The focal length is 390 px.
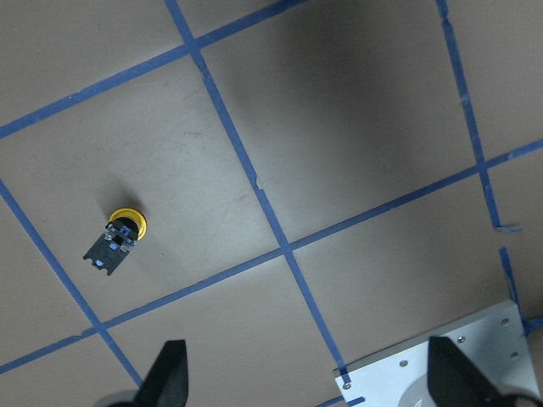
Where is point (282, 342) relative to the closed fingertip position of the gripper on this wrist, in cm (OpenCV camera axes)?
(-0.2, 11.9, 34.1)

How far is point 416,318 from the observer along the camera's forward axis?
1.667ft

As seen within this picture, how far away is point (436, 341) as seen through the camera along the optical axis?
138 mm

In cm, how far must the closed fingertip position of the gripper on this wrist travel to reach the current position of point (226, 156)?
28.7

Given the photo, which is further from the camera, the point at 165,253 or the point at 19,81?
the point at 165,253

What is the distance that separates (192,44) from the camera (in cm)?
38.0

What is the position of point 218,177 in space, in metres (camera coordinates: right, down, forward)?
(-0.060, -0.030, 0.425)

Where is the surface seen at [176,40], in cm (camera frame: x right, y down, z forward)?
(-9.3, -15.8, 37.7)

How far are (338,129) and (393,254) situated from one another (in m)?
0.169

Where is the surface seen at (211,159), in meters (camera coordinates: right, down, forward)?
(-0.066, -0.048, 0.418)

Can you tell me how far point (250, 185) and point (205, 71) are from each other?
12.5 cm

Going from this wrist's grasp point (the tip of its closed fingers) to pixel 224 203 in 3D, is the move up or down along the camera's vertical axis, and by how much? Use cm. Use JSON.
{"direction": "up", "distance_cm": 6.0}

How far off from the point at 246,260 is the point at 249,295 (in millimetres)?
47

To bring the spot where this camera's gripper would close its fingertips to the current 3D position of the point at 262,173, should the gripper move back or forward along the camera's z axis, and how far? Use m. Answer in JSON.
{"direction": "forward", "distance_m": 0.267}

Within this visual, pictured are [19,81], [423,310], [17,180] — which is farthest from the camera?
[423,310]

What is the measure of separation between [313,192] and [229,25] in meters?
0.191

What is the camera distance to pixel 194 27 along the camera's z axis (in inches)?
14.77

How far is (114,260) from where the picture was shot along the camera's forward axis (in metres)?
0.362

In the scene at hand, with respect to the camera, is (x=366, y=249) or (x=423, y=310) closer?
(x=366, y=249)

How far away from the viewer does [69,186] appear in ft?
1.357

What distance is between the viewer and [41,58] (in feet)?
1.220

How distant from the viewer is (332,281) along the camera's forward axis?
47.9 cm

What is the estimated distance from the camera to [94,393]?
19.70 inches

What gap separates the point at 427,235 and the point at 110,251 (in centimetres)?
35.0

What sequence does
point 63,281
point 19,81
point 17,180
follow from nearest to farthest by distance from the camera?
point 19,81
point 17,180
point 63,281

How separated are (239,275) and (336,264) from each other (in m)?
0.116

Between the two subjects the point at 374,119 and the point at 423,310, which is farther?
the point at 423,310
